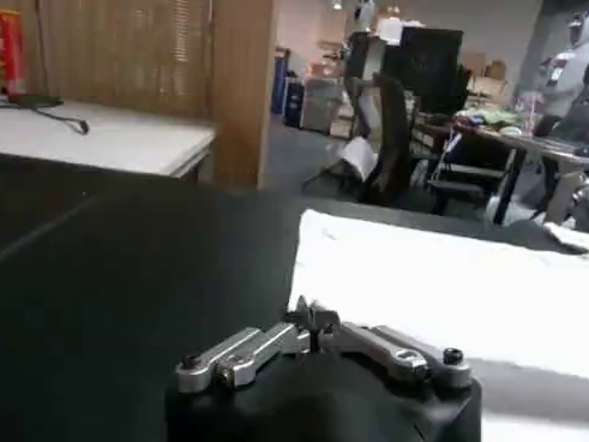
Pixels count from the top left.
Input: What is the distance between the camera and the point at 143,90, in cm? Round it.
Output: I'd say 125 cm.
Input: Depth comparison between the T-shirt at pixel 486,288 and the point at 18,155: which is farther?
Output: The point at 18,155.
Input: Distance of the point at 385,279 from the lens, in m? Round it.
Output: Its depth is about 0.37 m.
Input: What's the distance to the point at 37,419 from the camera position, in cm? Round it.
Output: 20 cm or so.
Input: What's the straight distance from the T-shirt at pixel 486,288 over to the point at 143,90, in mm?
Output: Roughly 1199 mm.
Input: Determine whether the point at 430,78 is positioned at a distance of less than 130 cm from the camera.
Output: no
